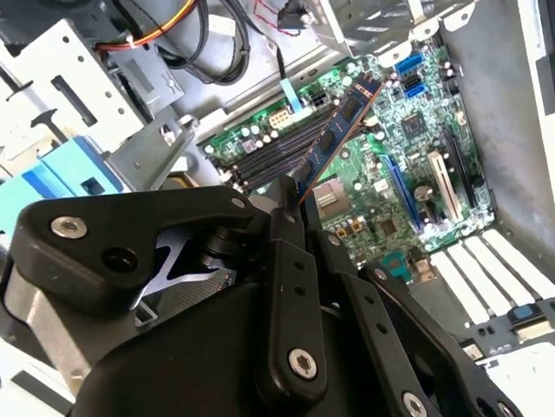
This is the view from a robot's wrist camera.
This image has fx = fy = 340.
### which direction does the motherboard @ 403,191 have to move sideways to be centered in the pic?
left

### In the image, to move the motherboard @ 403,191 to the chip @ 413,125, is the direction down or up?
up

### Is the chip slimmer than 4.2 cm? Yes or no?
yes

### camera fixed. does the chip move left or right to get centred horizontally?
left

